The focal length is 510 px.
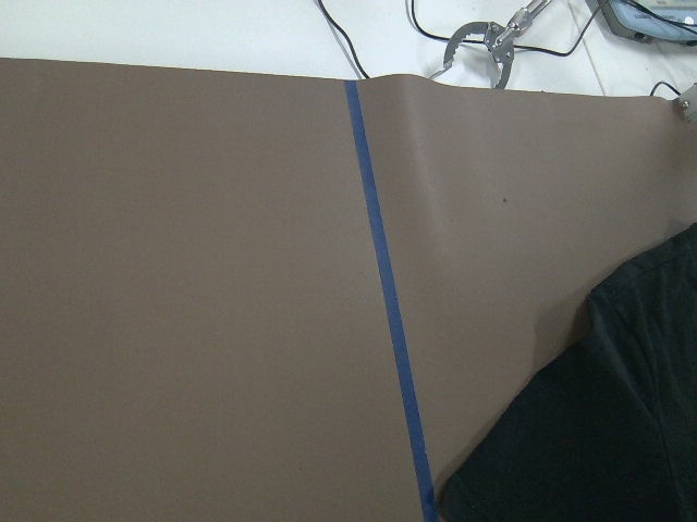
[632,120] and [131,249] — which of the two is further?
[632,120]

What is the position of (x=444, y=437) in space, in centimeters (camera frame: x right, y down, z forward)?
(6.5, 11.8, 34.3)

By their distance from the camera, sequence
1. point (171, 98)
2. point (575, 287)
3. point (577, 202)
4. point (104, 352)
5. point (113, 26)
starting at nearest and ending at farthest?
point (104, 352), point (171, 98), point (575, 287), point (577, 202), point (113, 26)

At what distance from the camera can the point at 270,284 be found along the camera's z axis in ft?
1.139

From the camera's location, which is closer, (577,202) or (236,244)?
(236,244)

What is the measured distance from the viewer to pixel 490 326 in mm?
384

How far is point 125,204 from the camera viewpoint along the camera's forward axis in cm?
33.9

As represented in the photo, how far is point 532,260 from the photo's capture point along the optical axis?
0.417m

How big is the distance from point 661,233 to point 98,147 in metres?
0.481

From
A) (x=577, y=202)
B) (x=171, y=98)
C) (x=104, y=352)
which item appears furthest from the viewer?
(x=577, y=202)

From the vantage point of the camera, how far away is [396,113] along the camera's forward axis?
1.412ft

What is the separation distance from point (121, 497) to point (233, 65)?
1.368 feet

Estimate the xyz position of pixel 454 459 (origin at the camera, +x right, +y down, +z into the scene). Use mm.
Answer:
(71, 131, 340)

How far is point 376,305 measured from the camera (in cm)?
36.4

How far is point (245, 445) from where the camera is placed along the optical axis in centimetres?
30.7

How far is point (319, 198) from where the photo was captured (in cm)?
38.2

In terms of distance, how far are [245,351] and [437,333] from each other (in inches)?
5.43

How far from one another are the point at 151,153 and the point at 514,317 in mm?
295

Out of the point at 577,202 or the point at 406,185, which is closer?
the point at 406,185

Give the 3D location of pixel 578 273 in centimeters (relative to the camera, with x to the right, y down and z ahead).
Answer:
(19.3, 0.8, 42.6)

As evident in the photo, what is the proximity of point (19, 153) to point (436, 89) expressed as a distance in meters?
0.329

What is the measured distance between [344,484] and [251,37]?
45.9 centimetres

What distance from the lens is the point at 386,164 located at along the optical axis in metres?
0.410
